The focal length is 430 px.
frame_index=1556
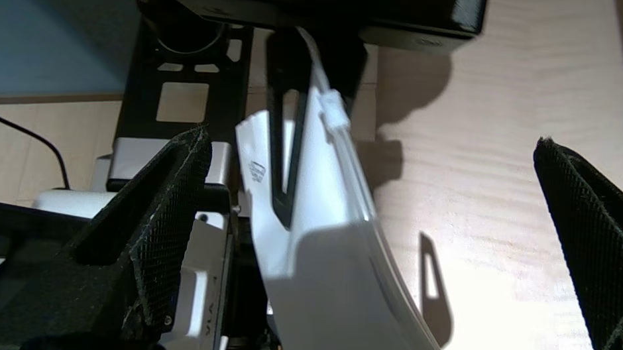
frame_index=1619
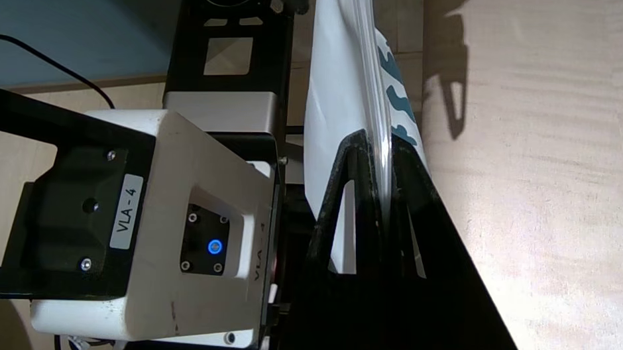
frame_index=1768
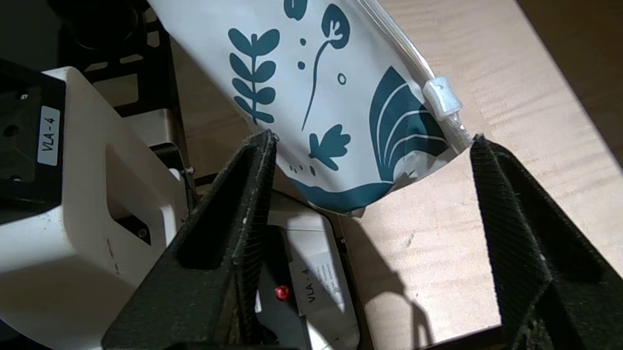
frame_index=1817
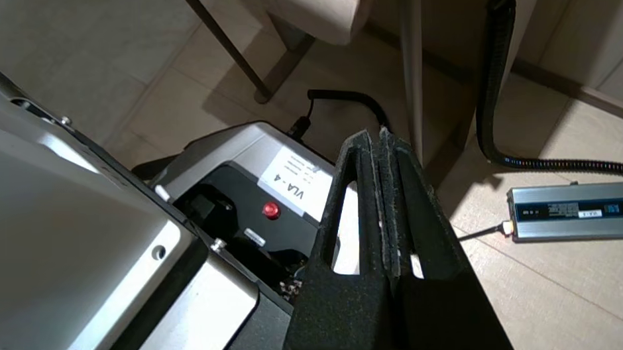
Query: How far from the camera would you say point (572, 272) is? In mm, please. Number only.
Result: 815
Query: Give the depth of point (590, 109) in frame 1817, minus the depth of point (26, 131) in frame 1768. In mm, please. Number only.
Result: 612
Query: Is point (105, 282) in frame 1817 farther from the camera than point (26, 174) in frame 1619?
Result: no
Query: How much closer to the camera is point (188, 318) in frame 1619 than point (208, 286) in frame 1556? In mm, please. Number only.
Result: 142
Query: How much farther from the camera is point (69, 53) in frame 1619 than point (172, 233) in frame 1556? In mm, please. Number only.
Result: 1144
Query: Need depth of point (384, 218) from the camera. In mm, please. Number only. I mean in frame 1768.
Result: 309
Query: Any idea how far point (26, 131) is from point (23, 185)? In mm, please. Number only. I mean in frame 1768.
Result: 35
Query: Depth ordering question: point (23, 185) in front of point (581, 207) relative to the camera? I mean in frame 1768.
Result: yes
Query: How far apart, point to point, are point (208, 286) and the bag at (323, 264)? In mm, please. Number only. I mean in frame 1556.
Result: 329
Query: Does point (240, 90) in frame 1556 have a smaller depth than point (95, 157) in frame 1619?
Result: no
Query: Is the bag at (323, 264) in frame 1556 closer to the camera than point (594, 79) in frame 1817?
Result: yes
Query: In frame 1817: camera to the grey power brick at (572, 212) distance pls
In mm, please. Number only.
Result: 796
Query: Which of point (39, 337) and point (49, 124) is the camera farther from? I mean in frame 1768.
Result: point (39, 337)
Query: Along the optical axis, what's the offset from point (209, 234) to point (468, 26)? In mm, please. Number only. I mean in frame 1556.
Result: -307
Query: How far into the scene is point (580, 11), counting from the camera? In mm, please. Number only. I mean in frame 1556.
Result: 356
